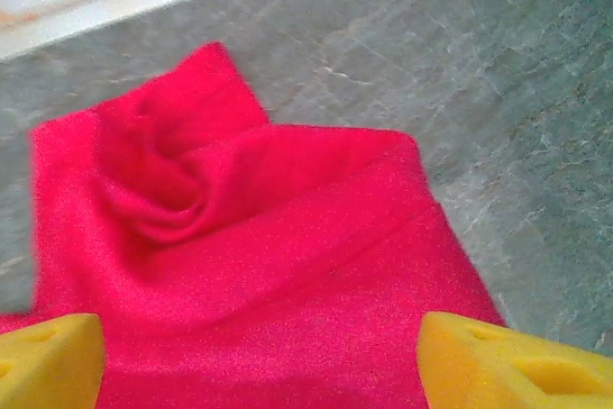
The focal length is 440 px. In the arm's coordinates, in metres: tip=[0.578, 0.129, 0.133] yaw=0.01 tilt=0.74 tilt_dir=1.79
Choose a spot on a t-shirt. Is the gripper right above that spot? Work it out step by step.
T-shirt: pixel (254, 275)
Where the gripper would land: (302, 312)
Gap right in the picture ≈ -0.021 m
Gap up in the picture ≈ 0.015 m
Picture right, in the arm's axes = (cos(yaw), sin(yaw)) = (cos(0.01), sin(0.01)) = (1.000, 0.010)
Picture up, in the arm's axes = (-sin(yaw), cos(yaw)) = (-0.010, 1.000)
Move = gap right * picture right + gap up * picture up = -0.021 * (1.000, 0.010) + 0.015 * (-0.010, 1.000) = (-0.021, 0.015) m
Goal = tip + move = (0.578, 0.129) + (-0.021, 0.015) = (0.557, 0.144) m
Distance to move = sqrt((-0.021)^2 + 0.015^2) = 0.026 m
Lined up (within 0.02 m)? 0.026 >= 0.02, so no
